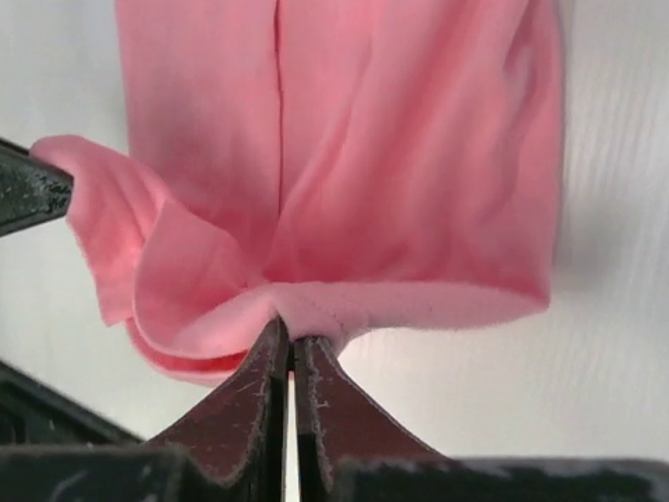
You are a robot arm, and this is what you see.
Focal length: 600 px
[request] Distance of the cloth at pixel (346, 177) from the lens? Give it in mm.
[reply] Around 223 mm.
[request] what is distance of the point at (321, 329) to the camera
Give it in mm.
[reply] Around 141 mm.
[request] Please give distance of the cloth at pixel (346, 177) from the point at (606, 117). Give it in mm.
[reply] Around 88 mm.
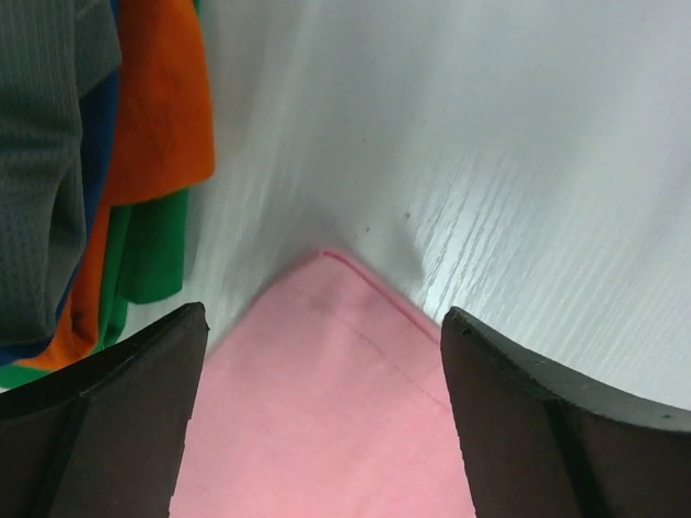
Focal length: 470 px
[request] Distance of the table at pixel (559, 160) from the lens? Give it in mm.
[reply] Around 156 mm.
[request] what is distance of the point at (191, 371) to the camera
Give it in mm.
[reply] Around 133 mm.
[request] Please give distance of the point at (160, 386) from the point at (511, 447). Give it in mm.
[reply] Around 77 mm.
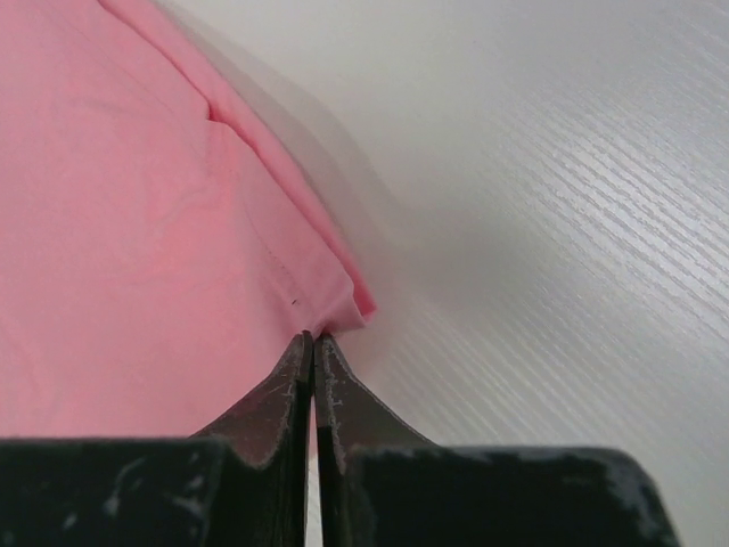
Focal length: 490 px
[request] Distance of the point at (338, 80) from the lens? Give it in mm.
[reply] Around 185 mm.
[request] what is distance of the point at (707, 361) to the camera
Give it in mm.
[reply] Around 159 mm.
[request] Please give distance of the point at (338, 80) from the tabletop at pixel (641, 171). Give it in mm.
[reply] Around 108 mm.
